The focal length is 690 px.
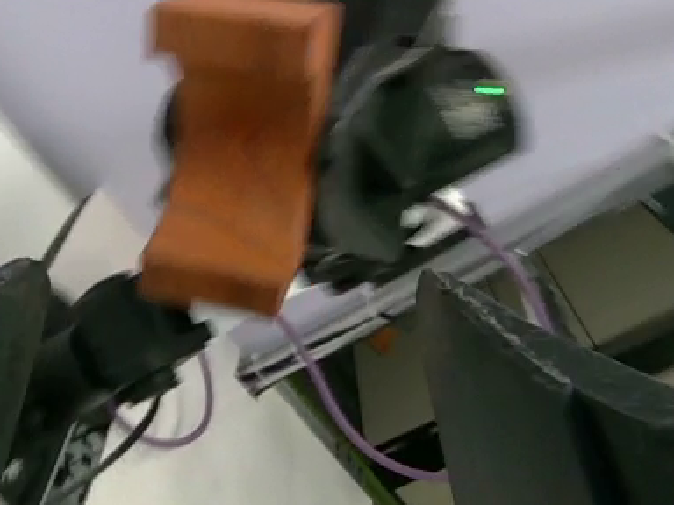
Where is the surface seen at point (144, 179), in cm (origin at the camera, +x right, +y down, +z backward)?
(-21.4, -8.1, -74.7)

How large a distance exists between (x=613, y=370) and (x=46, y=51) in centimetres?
70.2

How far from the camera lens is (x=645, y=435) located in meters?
0.068

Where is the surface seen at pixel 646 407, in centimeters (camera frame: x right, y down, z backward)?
(3.3, 1.6, -7.9)

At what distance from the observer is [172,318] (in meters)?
0.459

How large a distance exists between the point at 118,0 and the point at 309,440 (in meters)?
0.591

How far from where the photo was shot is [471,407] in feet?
0.383

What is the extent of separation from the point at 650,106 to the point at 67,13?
1.928 ft

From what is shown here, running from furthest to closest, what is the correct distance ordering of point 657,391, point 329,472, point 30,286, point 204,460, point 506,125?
1. point 329,472
2. point 204,460
3. point 506,125
4. point 30,286
5. point 657,391

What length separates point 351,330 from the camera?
79.8 centimetres

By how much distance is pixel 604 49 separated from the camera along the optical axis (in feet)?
2.225

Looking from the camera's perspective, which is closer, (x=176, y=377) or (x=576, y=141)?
(x=176, y=377)

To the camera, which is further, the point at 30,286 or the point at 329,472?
the point at 329,472

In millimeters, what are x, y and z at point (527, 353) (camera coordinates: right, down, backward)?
(26, 14, -100)

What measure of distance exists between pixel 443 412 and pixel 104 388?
14.87 inches

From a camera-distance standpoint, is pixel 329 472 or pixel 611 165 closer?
pixel 611 165

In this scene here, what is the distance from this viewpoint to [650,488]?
0.067 meters

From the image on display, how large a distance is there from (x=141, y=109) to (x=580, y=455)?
691 mm

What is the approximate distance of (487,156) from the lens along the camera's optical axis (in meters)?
0.307

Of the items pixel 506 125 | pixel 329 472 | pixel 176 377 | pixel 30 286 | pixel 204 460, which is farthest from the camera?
pixel 329 472

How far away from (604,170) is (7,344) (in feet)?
2.331

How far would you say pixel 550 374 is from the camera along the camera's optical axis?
9.2cm

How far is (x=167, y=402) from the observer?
2.169 ft
